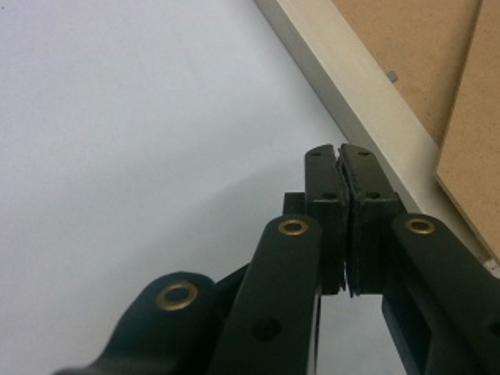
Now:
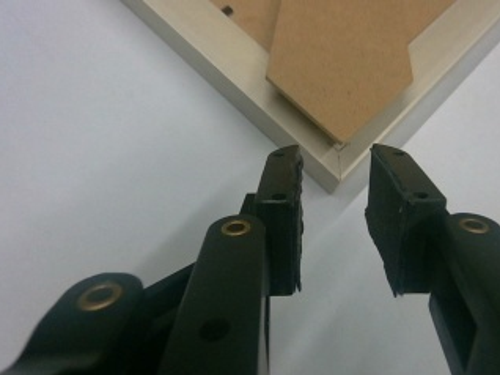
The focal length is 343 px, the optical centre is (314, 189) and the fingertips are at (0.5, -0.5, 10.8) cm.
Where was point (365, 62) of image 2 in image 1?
out of view
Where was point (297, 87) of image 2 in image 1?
[468, 194]
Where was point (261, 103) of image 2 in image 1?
[415, 193]
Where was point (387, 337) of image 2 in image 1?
out of view
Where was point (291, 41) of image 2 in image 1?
[467, 136]
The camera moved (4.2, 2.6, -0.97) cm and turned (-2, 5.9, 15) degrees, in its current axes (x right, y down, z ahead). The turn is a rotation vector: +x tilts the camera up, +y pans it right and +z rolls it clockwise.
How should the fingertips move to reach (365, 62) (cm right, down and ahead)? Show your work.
In image 1: out of view, so can't triangulate
Depth ≈ 14.3 cm
Right of the camera = (x − centre x) × depth / focal length = (365 − 314) × 14.3 / 343 = 2.1 cm
Down from the camera = (y − centre y) × depth / focal length = (62 − 189) × 14.3 / 343 = -5.3 cm
Offset = (right, down, depth) − fingertips = (2.1, -5.3, 14.3) − (0.5, -0.5, 10.8) = (1.6, -4.8, 3.5) cm
Between the fingers? no
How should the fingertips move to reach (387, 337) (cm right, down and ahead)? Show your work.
In image 1: out of view, so can't triangulate
Depth ≈ 13.6 cm
Right of the camera = (x − centre x) × depth / focal length = (387 − 314) × 13.6 / 343 = 2.9 cm
Down from the camera = (y − centre y) × depth / focal length = (337 − 189) × 13.6 / 343 = 5.9 cm
Offset = (right, down, depth) − fingertips = (2.9, 5.9, 13.6) − (0.5, -0.5, 10.8) = (2.4, 6.4, 2.8) cm
Between the fingers? no
